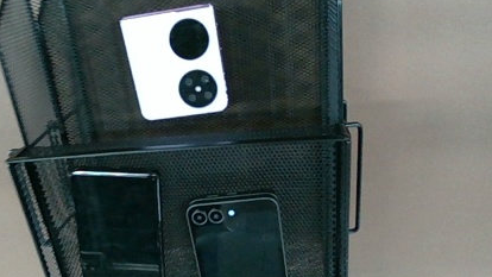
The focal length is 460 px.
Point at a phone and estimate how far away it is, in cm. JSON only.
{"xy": [117, 205], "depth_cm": 36.5}
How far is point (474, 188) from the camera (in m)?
0.47
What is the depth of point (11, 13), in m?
0.35
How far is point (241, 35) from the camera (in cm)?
43.1
